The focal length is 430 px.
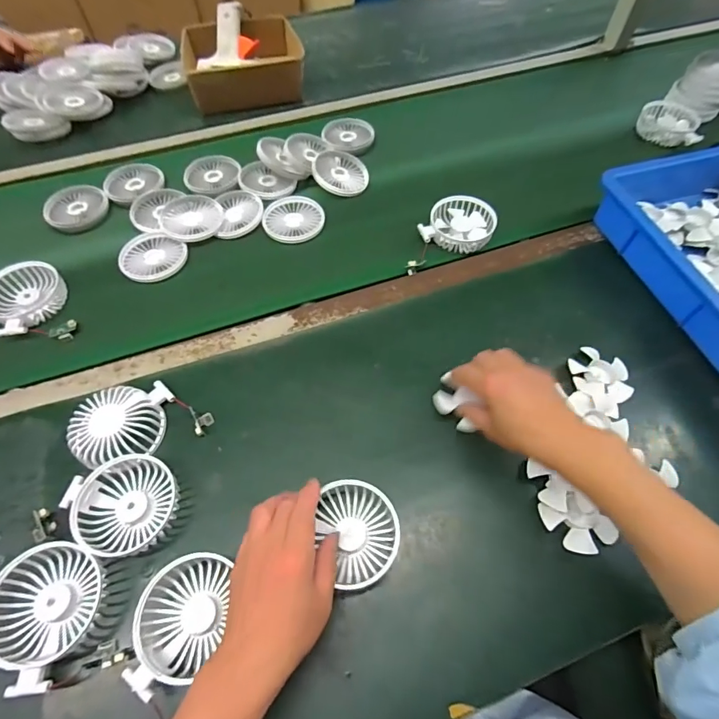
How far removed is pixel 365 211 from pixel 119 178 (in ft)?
1.31

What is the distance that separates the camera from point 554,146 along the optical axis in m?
0.76

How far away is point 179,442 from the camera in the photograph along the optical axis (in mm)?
453

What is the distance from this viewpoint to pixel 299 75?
0.78m

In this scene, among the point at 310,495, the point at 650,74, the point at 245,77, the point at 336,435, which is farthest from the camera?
the point at 650,74

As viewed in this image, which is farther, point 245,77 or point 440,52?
point 440,52

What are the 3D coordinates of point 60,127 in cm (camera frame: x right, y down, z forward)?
(-51.4, -39.9, 73.2)

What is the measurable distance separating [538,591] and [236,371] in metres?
0.38

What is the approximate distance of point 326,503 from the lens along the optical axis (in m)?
0.41

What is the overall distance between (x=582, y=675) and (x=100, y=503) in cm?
55.8

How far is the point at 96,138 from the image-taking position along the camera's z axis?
78.6 cm

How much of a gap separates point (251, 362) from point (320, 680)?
1.019 ft

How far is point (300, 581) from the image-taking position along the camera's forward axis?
1.049ft

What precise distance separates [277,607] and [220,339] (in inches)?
12.46

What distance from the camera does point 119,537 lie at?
0.40 metres

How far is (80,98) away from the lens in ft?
2.42

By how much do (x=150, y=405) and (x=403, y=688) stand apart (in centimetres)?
35.5

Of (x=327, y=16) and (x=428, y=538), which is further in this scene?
(x=327, y=16)

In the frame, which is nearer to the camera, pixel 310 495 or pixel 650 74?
pixel 310 495

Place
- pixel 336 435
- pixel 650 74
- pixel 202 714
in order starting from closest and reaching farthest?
pixel 202 714
pixel 336 435
pixel 650 74

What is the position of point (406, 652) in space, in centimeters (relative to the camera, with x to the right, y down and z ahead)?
(4.0, 25.1, 36.5)

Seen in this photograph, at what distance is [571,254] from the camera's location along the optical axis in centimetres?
58.8

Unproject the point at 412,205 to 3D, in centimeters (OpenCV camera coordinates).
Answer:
(8.0, -23.2, 64.3)
